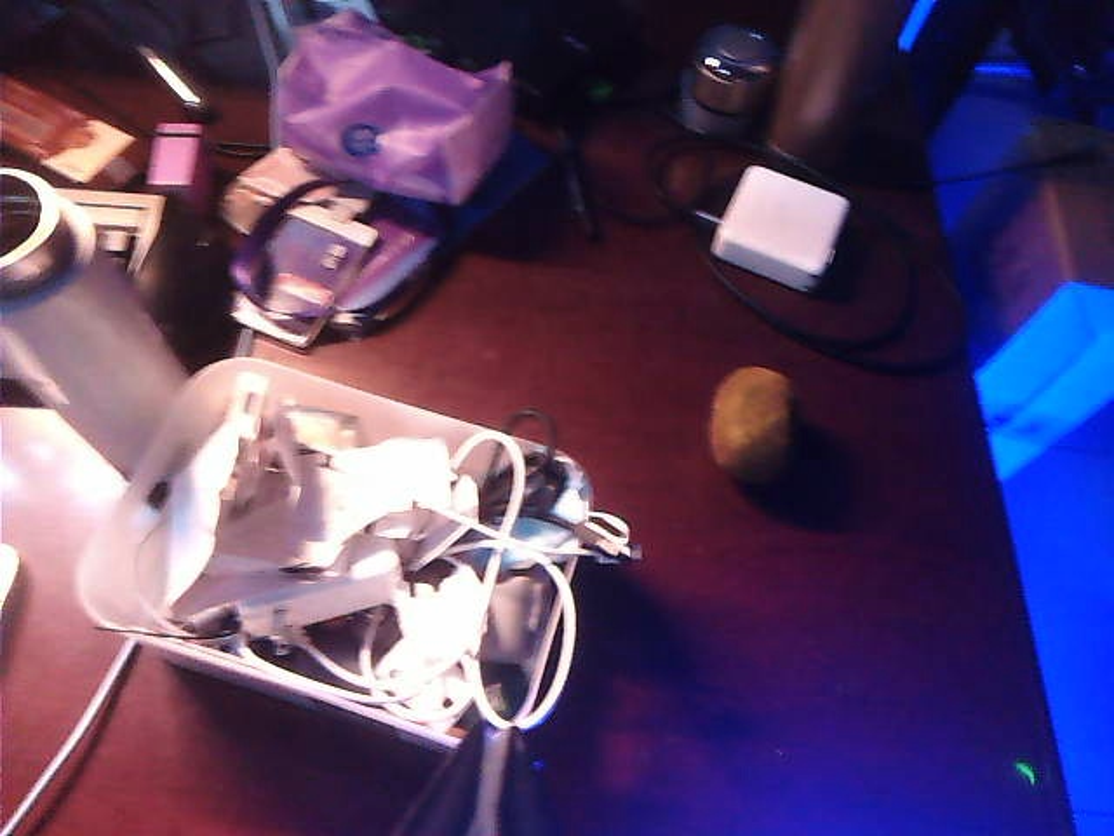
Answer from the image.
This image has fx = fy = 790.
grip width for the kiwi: 5.1 cm
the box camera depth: 39.8 cm
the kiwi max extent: 7.3 cm
